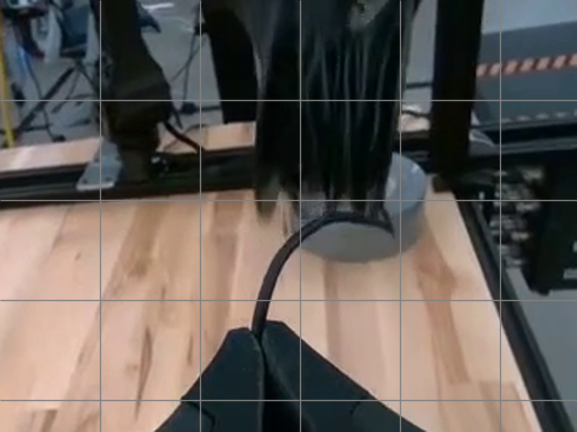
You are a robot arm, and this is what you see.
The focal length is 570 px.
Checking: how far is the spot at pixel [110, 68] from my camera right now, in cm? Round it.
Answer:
61 centimetres
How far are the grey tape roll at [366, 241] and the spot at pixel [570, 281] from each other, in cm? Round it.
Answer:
34 centimetres
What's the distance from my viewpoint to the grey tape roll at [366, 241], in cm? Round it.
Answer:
57 centimetres
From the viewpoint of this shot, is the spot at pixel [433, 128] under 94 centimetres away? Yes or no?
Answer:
Yes
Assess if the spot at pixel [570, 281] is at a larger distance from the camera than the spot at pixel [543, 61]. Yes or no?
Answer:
No
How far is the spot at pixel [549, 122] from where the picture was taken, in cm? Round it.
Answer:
72 centimetres
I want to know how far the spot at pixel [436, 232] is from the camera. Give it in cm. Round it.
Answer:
61 centimetres
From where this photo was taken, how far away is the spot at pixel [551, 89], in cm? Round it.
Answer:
237 centimetres
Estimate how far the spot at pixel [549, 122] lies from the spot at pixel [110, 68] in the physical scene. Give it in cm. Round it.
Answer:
51 centimetres
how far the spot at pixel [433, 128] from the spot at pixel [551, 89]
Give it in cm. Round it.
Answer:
194 centimetres
